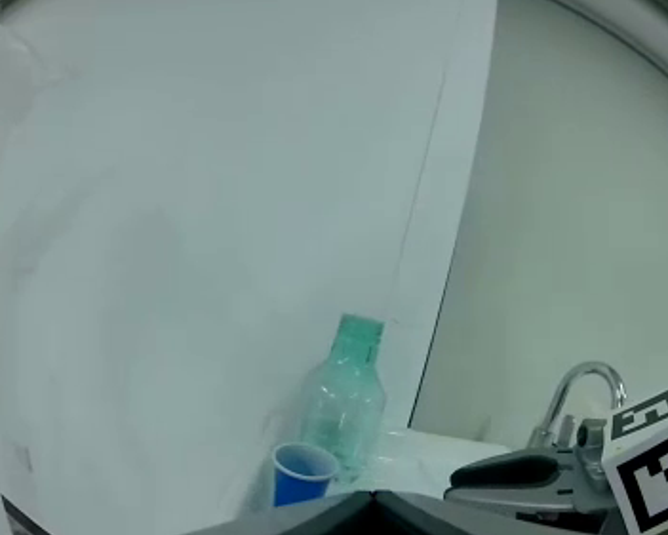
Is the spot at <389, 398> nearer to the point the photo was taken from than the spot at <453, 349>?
yes
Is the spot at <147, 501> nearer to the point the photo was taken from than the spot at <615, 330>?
yes
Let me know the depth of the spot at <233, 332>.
Looks like 21.0 in.
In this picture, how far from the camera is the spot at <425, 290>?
The spot at <425, 290> sits about 20.0 in away.
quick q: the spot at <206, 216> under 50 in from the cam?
yes
